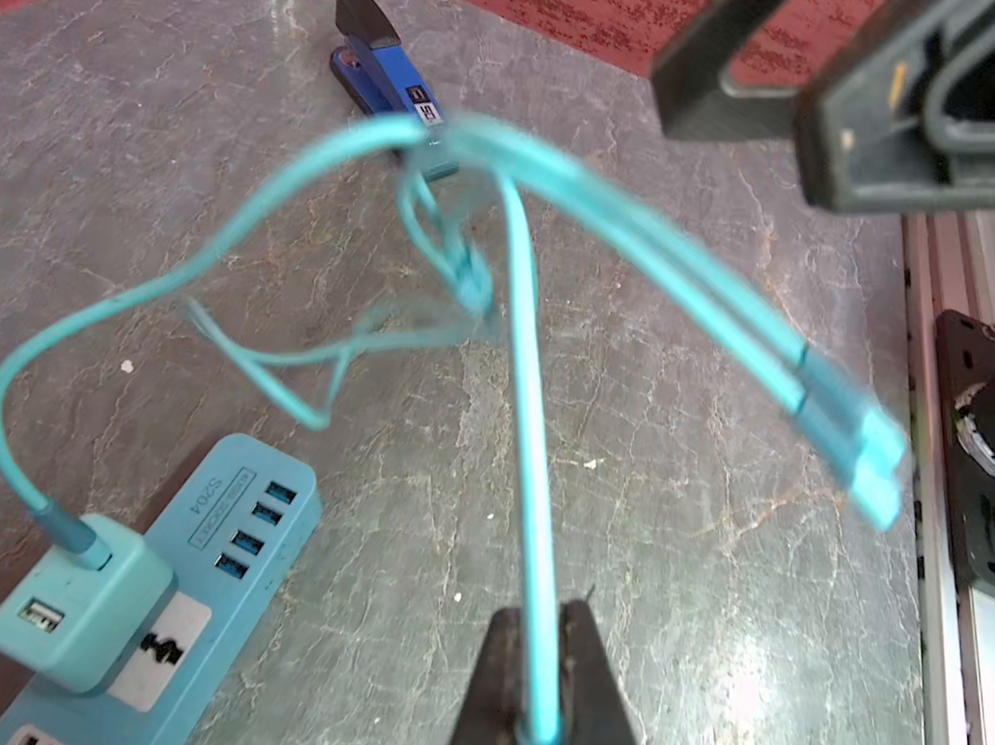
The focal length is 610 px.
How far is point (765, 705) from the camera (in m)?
0.278
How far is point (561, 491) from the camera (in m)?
0.320
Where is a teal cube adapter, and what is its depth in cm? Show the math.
Pixel: (75, 612)
Opposite edges: (36, 565), (131, 646)
Size in pixels = sqrt((131 - 36)**2 + (646 - 565)**2) = 125 px
True size ~ 4.1 cm
Distance = focal length * true size / size in pixels = 610 * 4.1 / 125 = 20.0 cm
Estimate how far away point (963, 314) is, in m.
0.453
